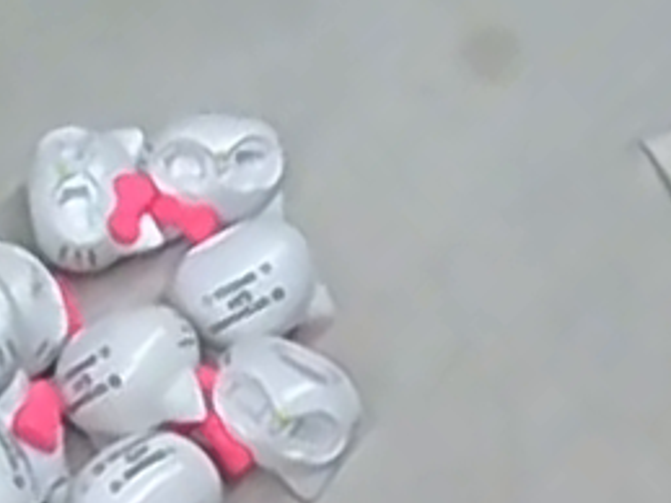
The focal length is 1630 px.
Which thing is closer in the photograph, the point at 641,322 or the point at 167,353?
the point at 167,353

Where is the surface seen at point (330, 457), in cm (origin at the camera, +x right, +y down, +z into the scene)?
(-0.1, 3.4, 27.1)

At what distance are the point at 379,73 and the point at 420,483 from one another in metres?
0.082

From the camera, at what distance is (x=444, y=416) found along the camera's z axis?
0.288 m

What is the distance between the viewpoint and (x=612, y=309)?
0.977 ft

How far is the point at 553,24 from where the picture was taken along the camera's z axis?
32.1 cm

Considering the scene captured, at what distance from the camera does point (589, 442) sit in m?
0.285

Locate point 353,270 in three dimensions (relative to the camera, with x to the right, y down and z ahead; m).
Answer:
(0.003, 0.004, 0.301)

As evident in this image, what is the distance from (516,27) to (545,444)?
0.278 feet

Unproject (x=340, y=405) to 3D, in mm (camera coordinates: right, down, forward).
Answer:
(1, 25, 270)

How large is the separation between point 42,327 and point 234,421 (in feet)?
0.116

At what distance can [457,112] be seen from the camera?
1.031ft

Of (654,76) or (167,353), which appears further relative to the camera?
(654,76)

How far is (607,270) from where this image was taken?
0.301 metres

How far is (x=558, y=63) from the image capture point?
1.044 ft

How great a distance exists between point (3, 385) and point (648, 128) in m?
0.132

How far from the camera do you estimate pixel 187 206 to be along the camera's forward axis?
0.942ft

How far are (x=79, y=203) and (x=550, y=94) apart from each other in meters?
0.095

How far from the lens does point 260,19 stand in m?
0.320

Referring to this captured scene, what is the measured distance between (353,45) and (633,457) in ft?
0.313
